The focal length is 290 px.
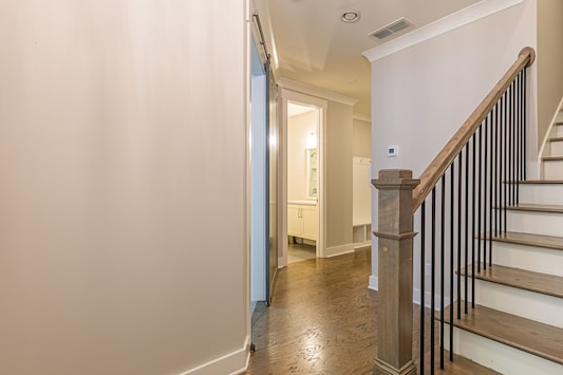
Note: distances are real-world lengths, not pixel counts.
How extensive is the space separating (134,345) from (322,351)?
3.96ft

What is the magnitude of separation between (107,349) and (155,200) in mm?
720

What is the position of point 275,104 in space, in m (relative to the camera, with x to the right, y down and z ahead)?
(-0.06, -0.96, 3.34)

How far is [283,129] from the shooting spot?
4134mm

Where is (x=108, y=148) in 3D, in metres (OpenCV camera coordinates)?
(-0.80, -0.18, 1.43)

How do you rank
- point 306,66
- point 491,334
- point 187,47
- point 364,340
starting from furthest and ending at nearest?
1. point 306,66
2. point 364,340
3. point 187,47
4. point 491,334

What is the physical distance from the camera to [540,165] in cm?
217

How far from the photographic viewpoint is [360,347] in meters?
2.08

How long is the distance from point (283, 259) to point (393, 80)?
2751mm

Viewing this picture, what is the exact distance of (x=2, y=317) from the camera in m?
1.21

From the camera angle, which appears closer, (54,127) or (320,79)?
(54,127)

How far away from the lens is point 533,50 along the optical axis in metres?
2.12

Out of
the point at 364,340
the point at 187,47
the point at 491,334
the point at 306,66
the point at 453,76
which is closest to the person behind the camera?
the point at 491,334

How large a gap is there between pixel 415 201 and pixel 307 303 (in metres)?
2.09

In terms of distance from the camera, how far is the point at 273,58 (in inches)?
134

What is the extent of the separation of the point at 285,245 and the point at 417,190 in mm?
3233

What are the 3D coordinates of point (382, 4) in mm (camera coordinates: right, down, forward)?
(862, -1541, 2394)

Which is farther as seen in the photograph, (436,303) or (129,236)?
(436,303)

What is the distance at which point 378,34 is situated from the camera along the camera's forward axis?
2858 millimetres

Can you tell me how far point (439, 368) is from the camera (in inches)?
52.1

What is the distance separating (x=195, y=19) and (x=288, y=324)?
231cm

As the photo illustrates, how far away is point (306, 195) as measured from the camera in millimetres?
6031

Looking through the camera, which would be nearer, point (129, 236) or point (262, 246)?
point (129, 236)
